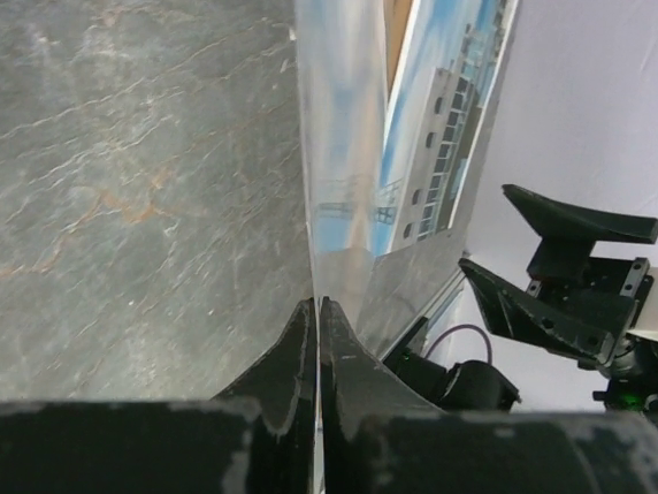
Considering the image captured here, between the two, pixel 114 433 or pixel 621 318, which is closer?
pixel 114 433

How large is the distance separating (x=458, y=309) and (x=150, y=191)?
0.807 m

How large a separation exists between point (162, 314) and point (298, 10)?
0.597 ft

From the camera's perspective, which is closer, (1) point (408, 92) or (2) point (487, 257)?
(1) point (408, 92)

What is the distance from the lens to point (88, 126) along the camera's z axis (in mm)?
189

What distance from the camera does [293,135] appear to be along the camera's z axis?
310 mm

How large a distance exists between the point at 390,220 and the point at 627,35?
448 mm

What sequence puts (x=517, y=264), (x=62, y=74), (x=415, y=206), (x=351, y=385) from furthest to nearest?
(x=517, y=264), (x=415, y=206), (x=62, y=74), (x=351, y=385)

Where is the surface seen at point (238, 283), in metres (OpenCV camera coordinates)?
(-0.056, 0.023, 0.310)

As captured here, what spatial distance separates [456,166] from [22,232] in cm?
52.7

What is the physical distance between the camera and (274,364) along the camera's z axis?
9.2cm

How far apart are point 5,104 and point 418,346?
25.41 inches

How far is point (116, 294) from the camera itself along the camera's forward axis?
0.229 m

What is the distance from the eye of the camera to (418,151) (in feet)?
1.621

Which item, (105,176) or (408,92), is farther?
(408,92)

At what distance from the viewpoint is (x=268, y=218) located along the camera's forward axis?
31.3 cm

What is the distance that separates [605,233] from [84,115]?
0.393 m

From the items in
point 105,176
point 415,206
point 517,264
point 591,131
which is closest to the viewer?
point 105,176

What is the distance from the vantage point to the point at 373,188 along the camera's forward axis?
0.427 metres

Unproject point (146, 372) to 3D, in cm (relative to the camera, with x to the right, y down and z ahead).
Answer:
(-9.7, 6.7, 26.4)

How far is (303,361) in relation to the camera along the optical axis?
9.5 centimetres

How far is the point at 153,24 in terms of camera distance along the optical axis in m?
0.199

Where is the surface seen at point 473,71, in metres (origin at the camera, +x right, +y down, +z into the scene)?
(0.161, -0.195, 0.555)
